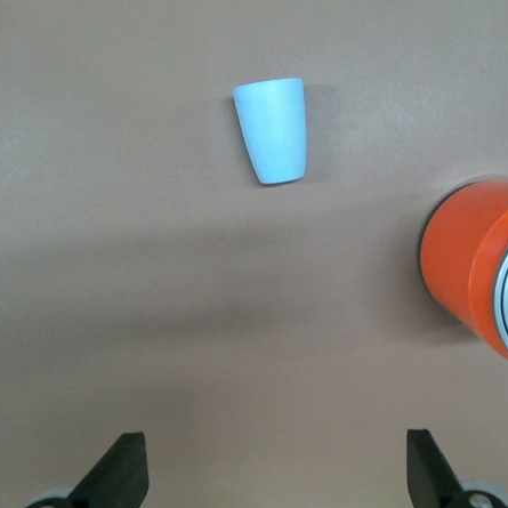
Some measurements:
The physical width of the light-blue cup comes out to 6.8cm.
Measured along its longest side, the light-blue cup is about 10.6cm.
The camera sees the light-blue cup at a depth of 46.1cm.
